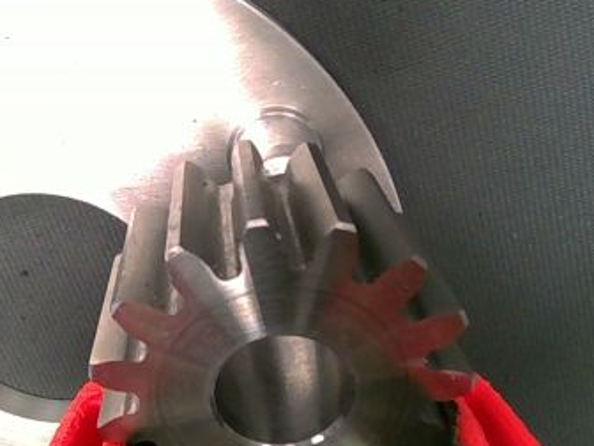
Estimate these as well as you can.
The distance from the camera to point (25, 266) is 13 cm.
The camera sees point (119, 48) at a depth of 11 cm.
The z-distance from the camera to point (68, 80) is 11 cm.
In terms of distance to the camera, between point (177, 229) and point (32, 115) the larger belongs to point (32, 115).
The Euclidean distance from point (177, 229) to point (66, 115) measures 5 cm.
The estimated depth of point (278, 243) from the camera is 7 cm.
In camera coordinates, point (66, 115) has a depth of 11 cm.
